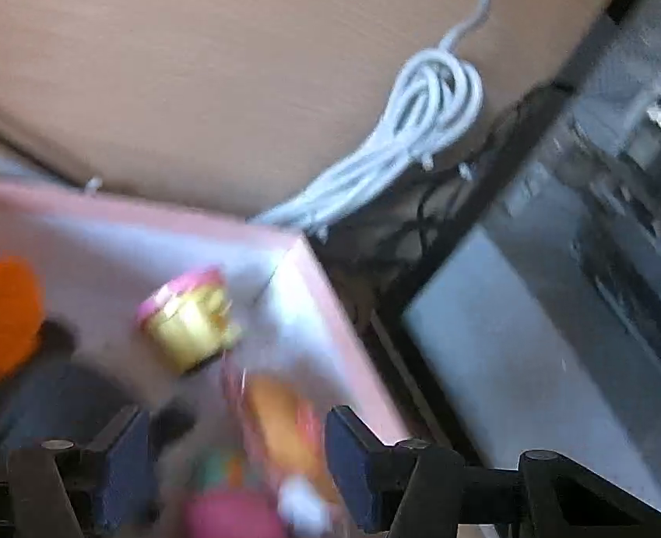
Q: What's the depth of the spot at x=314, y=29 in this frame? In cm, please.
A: 30.9 cm.
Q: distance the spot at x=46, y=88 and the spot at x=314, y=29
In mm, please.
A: 149 mm.
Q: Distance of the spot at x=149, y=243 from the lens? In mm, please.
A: 282 mm.
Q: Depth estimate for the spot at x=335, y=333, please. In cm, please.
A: 30.5 cm.
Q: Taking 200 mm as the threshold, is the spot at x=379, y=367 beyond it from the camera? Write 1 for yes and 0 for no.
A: 1
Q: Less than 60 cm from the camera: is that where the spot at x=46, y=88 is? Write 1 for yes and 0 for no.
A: 1
